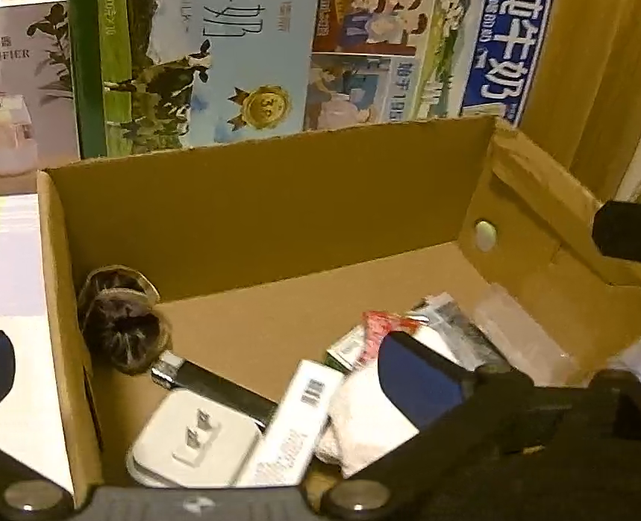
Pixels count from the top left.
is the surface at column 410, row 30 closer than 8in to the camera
no
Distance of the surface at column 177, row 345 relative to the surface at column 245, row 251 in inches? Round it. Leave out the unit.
3
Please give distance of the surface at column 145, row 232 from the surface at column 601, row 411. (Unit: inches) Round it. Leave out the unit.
12
